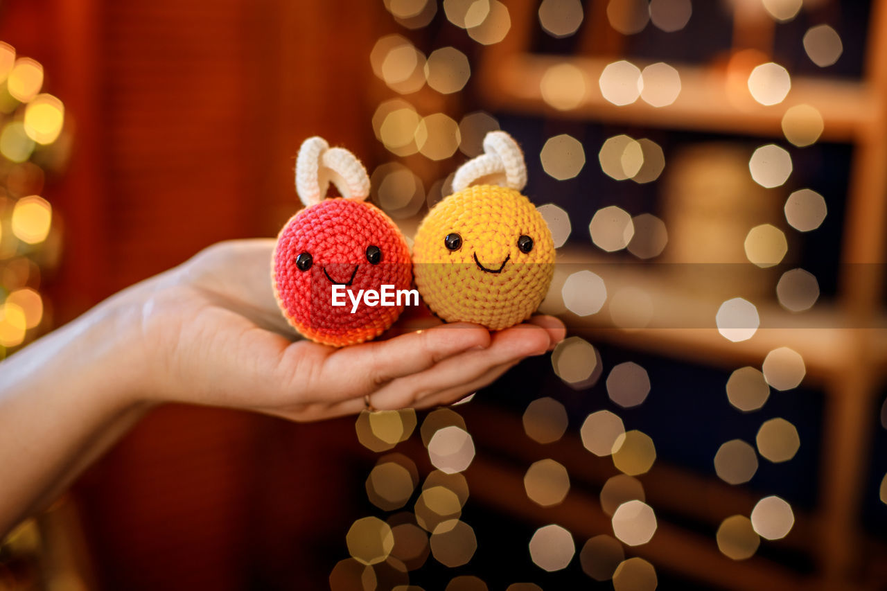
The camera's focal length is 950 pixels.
Question: Width of the red crocheted ball toy at (338, 253) please.
Answer: approximately 5.6 centimetres

Question: need width of the white crochet loop at (328, 171)
Answer: approximately 3.3 centimetres

Question: Teleop here, how wide is the yellow crocheted ball toy at (485, 245) so I can set the jaws?
Answer: approximately 5.8 centimetres

